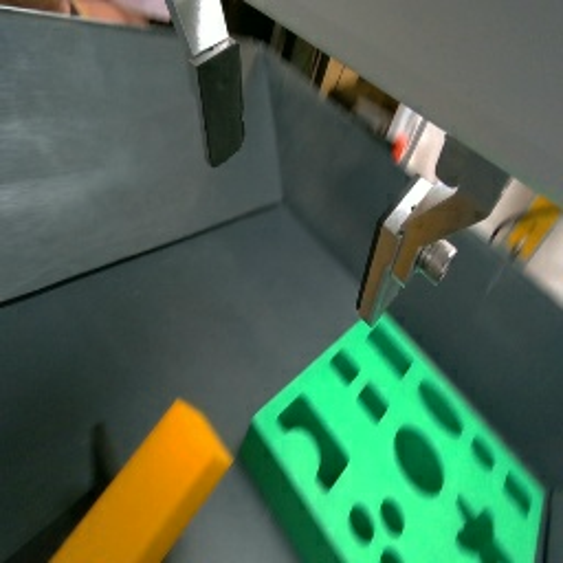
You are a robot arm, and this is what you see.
Operator: Which is the more distant of point [524, 385] and point [284, 416]?
Robot: point [524, 385]
Operator: What's the range from the camera to point [339, 416] (cm)? A rough figure will do.
Robot: 32
Operator: Point [319, 449] is how far from the camera (cm)? A rough figure will do.
Robot: 32
Operator: What distance separates point [104, 67] from the camera (cm)? A rough figure will do.
Robot: 40
Operator: Looking at this photo, is point [469, 388] farther from the camera than point [300, 203]? Write 1 for yes and 0 for no.
Robot: 0
